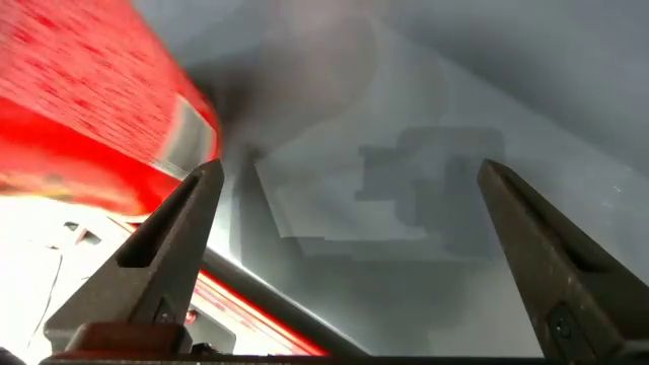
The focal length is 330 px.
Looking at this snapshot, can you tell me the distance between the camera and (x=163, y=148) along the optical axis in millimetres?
108

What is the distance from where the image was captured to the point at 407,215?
146mm

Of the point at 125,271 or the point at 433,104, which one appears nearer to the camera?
the point at 125,271

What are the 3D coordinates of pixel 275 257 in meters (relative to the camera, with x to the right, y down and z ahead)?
(-0.020, 0.031, 0.138)

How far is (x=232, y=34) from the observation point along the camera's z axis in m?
0.160

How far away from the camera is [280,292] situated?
0.135 meters

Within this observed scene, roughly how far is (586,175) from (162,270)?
0.589 feet

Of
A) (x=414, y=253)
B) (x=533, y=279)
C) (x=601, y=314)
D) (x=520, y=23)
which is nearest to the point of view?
(x=601, y=314)

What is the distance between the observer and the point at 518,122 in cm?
15.9

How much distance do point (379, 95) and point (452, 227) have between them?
0.069 meters

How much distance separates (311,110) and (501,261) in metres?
0.107

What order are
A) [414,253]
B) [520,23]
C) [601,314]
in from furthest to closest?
[520,23], [414,253], [601,314]

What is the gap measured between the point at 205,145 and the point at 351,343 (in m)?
0.097

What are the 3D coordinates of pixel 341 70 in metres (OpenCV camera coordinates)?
(0.008, -0.054, 0.159)

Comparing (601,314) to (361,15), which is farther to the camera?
(361,15)

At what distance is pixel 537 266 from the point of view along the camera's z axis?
0.290 ft

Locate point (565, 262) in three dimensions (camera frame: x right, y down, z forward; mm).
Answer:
(57, 19, 79)

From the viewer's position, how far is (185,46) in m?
0.157

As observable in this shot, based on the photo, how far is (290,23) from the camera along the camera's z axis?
6.42 inches

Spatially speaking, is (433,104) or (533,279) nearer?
(533,279)

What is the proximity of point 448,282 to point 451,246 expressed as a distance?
0.015 meters

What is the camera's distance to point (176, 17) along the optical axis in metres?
0.161

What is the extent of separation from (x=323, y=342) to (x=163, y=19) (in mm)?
165
